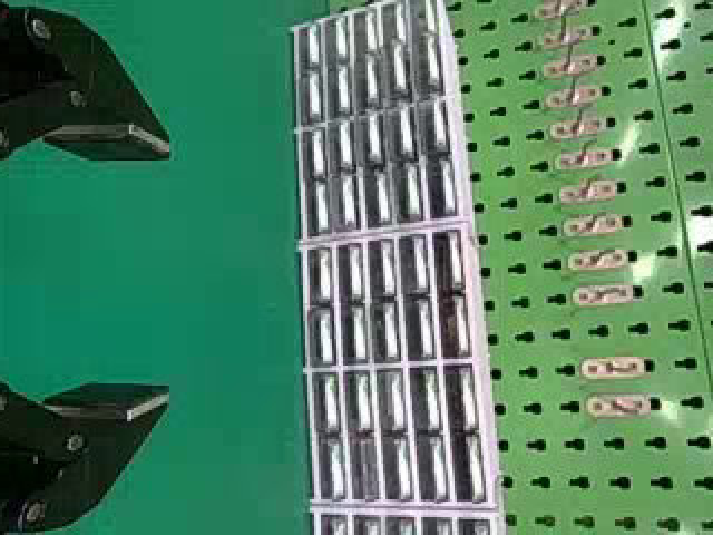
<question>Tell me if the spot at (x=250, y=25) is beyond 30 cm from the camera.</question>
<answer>Yes.</answer>
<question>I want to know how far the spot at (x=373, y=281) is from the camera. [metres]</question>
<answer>0.602 m.</answer>
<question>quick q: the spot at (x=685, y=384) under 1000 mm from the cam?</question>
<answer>Yes.</answer>
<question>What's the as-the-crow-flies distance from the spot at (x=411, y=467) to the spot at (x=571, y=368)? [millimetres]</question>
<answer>273 mm.</answer>
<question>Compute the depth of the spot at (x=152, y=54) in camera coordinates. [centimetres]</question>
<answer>41.3 cm.</answer>
